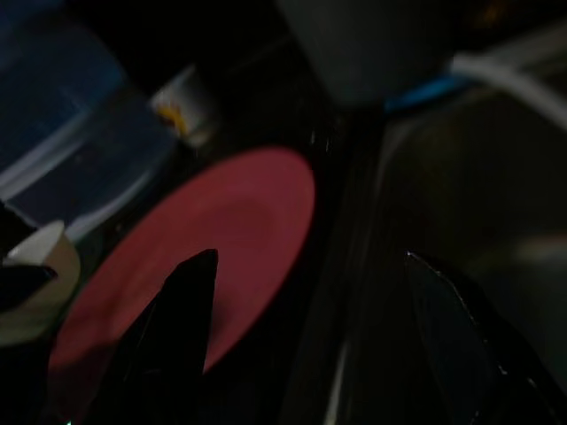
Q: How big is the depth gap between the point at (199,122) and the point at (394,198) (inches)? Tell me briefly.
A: Estimated 7.6 inches.
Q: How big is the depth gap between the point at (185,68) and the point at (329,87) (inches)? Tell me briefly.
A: Estimated 7.5 inches.
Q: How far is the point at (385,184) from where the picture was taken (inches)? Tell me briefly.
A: The camera is 10.3 inches from the point at (385,184).
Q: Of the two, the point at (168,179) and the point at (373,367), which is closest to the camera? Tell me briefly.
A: The point at (373,367) sits closer.
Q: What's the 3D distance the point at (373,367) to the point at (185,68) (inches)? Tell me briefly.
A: I get 18.0 inches.
